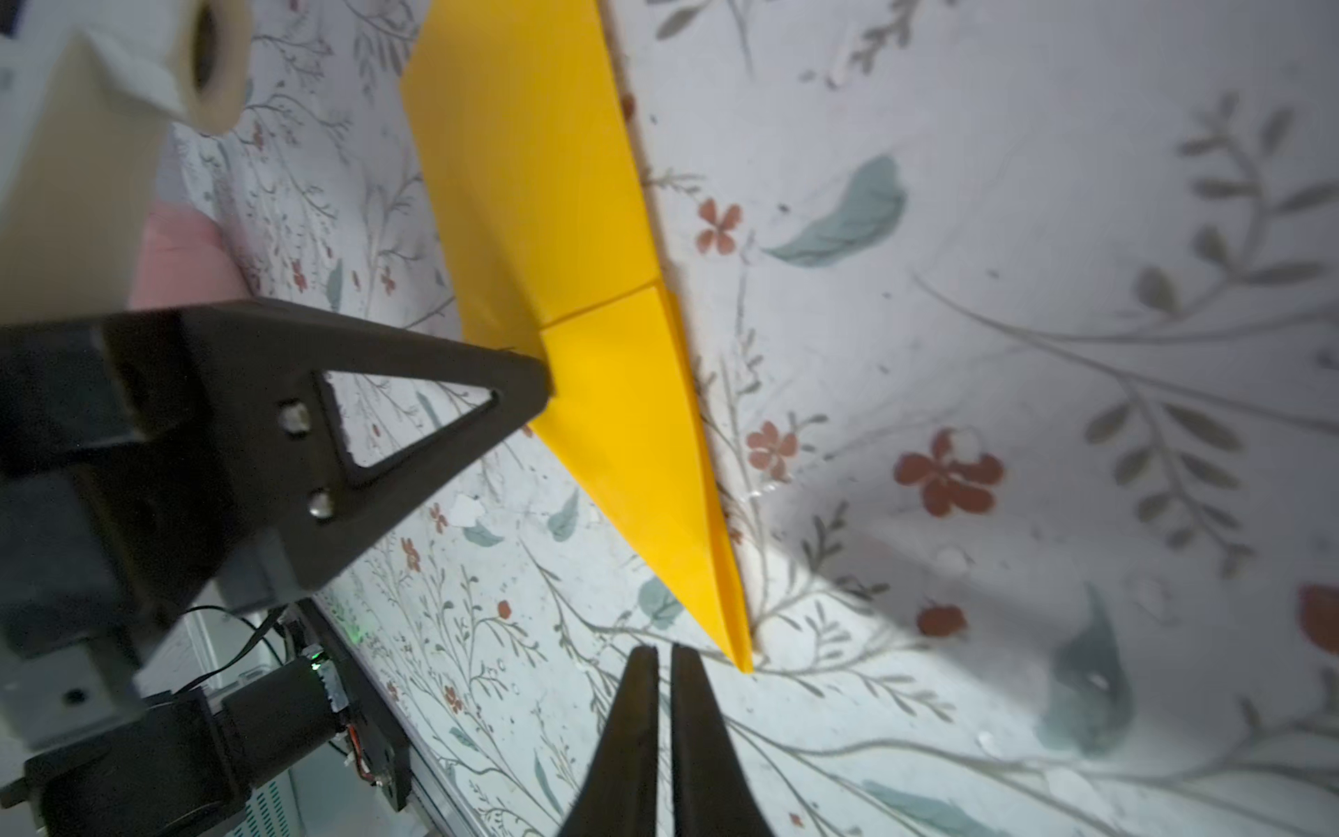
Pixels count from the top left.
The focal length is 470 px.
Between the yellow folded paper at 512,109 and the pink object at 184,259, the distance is 11.2 inches.
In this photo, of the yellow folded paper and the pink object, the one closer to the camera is the yellow folded paper.
